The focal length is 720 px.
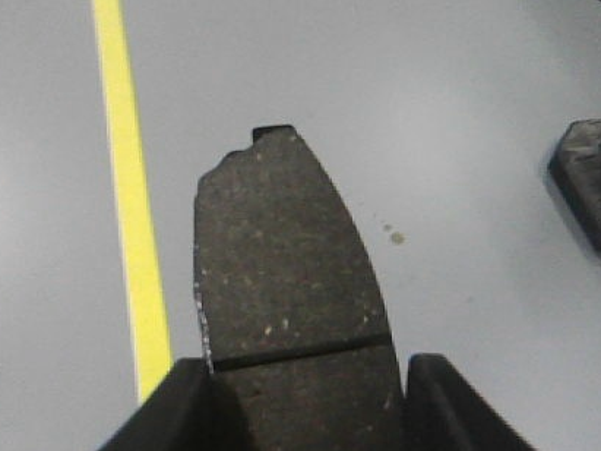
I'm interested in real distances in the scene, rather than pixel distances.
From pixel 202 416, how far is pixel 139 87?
1.385 m

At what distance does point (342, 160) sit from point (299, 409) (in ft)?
4.162

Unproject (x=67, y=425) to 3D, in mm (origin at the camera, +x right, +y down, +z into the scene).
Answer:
(-323, 278, 1014)

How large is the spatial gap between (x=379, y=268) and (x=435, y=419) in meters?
1.122

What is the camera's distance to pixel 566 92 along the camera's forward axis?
1.562 metres

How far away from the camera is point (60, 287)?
1.138m

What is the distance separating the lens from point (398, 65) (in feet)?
5.109

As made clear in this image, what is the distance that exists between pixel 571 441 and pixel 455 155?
0.575 metres

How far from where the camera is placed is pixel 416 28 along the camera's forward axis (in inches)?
64.50

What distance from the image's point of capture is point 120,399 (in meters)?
1.043

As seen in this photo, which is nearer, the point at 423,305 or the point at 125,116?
the point at 423,305

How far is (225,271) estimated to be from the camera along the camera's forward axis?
0.131 metres

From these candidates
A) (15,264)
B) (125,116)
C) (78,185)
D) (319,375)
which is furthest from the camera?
(125,116)

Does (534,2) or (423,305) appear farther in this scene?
(534,2)

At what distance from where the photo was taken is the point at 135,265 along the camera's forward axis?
1.180m

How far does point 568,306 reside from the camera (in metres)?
1.230

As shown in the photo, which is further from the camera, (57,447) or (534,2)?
(534,2)

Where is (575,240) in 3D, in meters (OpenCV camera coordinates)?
(0.503, 0.028, 1.318)

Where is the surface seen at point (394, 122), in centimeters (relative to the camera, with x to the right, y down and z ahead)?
(18.9, -20.8, 145.2)

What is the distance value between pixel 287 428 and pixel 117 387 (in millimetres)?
993

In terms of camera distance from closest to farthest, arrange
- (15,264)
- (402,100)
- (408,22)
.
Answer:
(15,264)
(402,100)
(408,22)

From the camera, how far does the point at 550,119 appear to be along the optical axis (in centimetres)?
150.7

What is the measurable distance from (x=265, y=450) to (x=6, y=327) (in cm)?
109.2
